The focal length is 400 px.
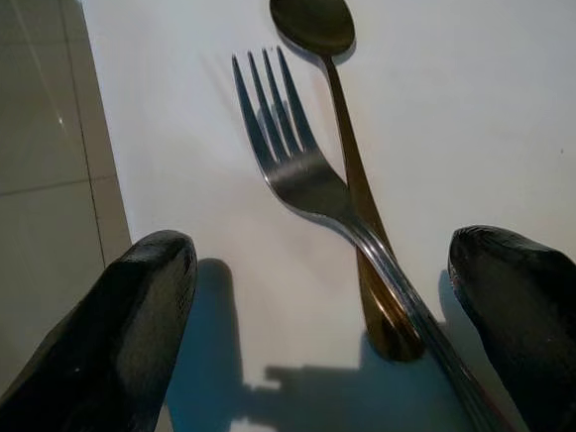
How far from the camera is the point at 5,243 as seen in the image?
855mm

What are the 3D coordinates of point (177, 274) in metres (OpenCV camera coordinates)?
(-0.024, 0.013, 0.088)

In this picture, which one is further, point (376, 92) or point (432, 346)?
point (376, 92)

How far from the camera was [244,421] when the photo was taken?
0.10m

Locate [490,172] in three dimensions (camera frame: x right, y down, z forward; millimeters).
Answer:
(81, -17, 160)

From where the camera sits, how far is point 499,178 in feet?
0.52

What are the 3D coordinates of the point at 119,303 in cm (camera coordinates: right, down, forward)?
(-2.8, 1.5, 6.7)

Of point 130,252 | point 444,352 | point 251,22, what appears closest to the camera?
point 130,252

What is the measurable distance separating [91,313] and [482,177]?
0.14m

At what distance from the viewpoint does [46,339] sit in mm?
64

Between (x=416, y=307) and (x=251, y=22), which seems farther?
(x=251, y=22)

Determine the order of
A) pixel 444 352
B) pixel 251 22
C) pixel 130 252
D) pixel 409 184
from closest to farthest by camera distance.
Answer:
pixel 130 252 < pixel 444 352 < pixel 409 184 < pixel 251 22

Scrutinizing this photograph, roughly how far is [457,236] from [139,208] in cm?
9.0

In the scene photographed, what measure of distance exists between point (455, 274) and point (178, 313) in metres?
0.07

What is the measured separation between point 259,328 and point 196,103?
3.33 inches

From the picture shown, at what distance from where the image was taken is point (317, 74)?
166mm

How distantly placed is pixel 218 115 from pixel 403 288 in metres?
0.09

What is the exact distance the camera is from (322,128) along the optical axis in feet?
0.50

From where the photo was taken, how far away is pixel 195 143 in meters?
0.14

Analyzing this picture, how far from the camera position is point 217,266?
0.12m

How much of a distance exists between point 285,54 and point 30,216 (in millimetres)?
917

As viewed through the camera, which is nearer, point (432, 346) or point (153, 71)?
point (432, 346)

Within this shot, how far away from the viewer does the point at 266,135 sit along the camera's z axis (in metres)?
0.14
